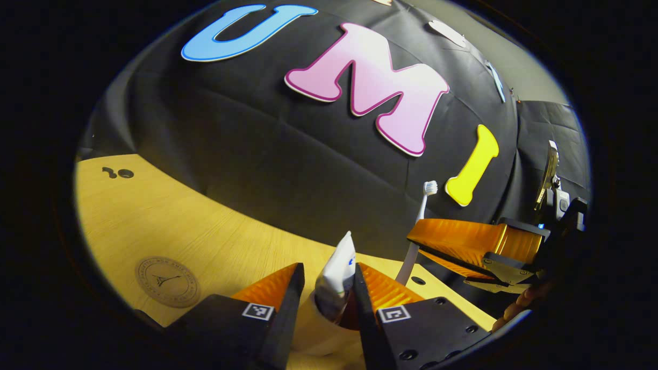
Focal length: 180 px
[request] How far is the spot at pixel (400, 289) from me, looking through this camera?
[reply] It's about 8 centimetres away.
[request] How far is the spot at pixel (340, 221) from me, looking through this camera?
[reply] It's about 42 centimetres away.
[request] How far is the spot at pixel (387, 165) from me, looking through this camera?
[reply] It's about 37 centimetres away.
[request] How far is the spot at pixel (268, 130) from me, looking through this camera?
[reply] It's about 31 centimetres away.
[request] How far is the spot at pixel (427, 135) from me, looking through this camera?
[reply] It's about 36 centimetres away.
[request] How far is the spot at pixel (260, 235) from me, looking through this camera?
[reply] It's about 36 centimetres away.
